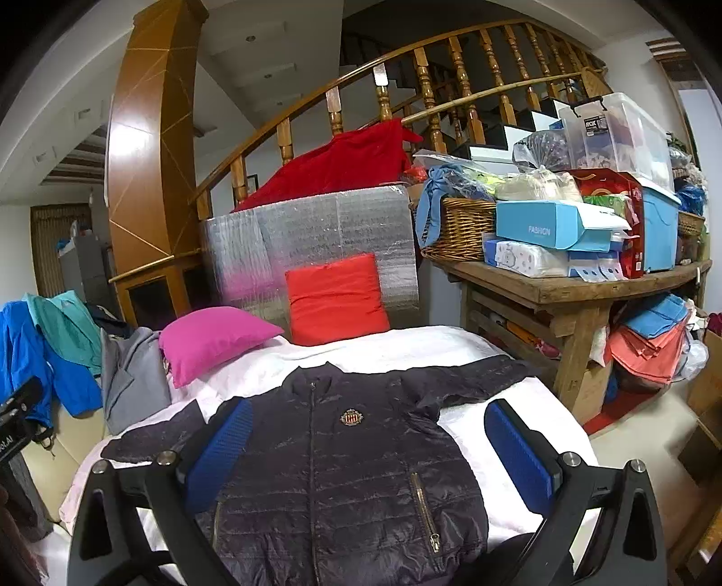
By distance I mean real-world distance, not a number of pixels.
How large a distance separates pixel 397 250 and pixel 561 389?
867 millimetres

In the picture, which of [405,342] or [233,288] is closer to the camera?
[405,342]

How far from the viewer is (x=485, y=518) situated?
0.28 m

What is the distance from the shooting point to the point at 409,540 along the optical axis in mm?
275

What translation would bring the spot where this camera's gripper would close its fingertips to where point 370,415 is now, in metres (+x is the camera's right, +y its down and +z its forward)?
(0.007, 0.167, 0.420)

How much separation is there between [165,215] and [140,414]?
2.536 feet

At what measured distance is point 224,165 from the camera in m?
1.02

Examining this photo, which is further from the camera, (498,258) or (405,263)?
(405,263)

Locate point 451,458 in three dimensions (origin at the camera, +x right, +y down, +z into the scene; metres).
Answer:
(0.137, 0.229, 0.393)

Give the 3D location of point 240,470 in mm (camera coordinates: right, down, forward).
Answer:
(-234, 284, 416)

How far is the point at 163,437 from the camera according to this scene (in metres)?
0.48

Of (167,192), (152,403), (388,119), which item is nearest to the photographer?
(152,403)

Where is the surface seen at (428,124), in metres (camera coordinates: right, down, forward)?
(0.312, -0.972, 1.120)

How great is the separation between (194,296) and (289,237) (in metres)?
0.50

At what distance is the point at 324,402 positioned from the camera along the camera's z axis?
0.61 metres

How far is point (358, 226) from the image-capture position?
1.15 metres

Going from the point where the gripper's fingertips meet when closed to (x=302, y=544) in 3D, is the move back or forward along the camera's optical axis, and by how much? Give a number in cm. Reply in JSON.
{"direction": "forward", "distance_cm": 15.1}

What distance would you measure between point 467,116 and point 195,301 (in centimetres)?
164.6

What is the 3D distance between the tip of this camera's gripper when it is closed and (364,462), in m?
0.35

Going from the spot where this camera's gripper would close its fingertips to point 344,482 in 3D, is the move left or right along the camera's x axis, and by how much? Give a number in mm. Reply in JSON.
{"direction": "left", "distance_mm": 36}

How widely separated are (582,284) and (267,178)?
4279 millimetres

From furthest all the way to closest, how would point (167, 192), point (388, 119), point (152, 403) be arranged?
point (388, 119)
point (167, 192)
point (152, 403)

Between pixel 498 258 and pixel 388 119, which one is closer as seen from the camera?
pixel 498 258

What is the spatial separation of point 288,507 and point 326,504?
61 millimetres

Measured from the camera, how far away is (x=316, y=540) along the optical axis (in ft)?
0.94

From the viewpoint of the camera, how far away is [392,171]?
1.07 meters

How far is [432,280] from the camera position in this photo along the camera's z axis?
4.241 feet
